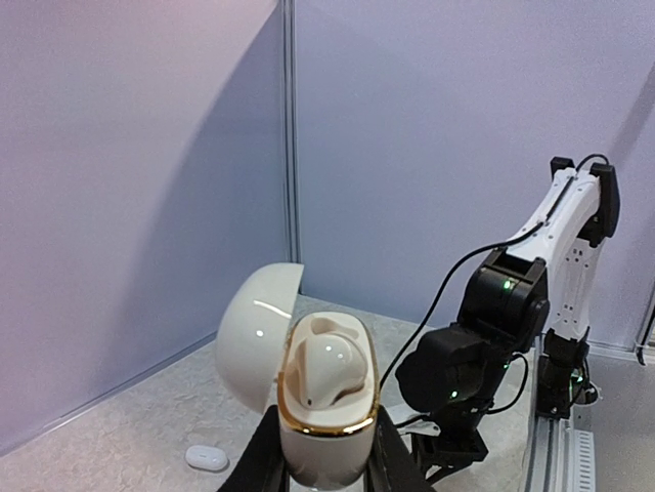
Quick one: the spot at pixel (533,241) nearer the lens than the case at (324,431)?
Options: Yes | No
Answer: No
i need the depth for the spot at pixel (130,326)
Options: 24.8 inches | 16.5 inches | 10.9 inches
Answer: 24.8 inches
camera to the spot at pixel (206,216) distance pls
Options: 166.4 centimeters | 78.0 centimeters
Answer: 78.0 centimeters
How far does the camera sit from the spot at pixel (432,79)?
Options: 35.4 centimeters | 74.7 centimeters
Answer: 74.7 centimeters
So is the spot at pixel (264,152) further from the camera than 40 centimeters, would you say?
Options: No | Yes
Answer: Yes
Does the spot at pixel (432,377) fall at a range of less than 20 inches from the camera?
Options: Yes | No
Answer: Yes
